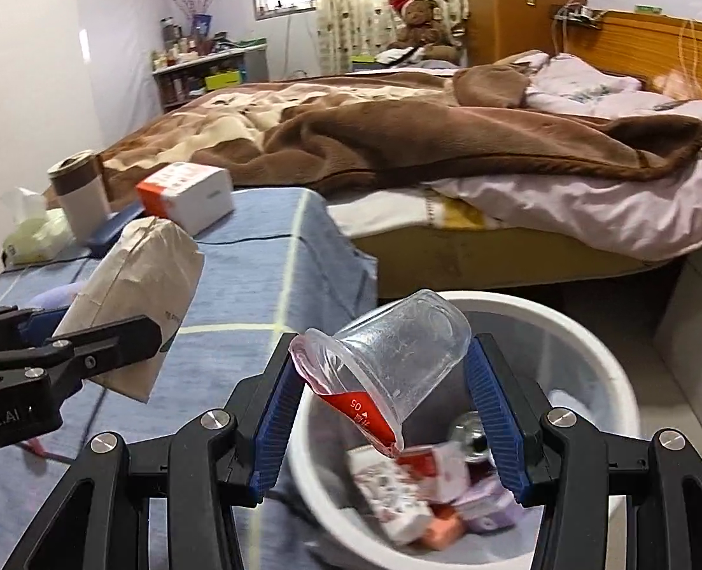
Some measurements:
[request] Can you estimate how far the bin seen at (583, 333) is from point (311, 446) in inches? Answer 'n/a' if you can't see it.
[reply] 8.6 in.
[request] What's the length of the vector from point (245, 432) to point (522, 225) in inches?
[reply] 26.5 in.
[request] farther from camera: point (153, 2) or point (71, 111)?
[reply] Point (153, 2).
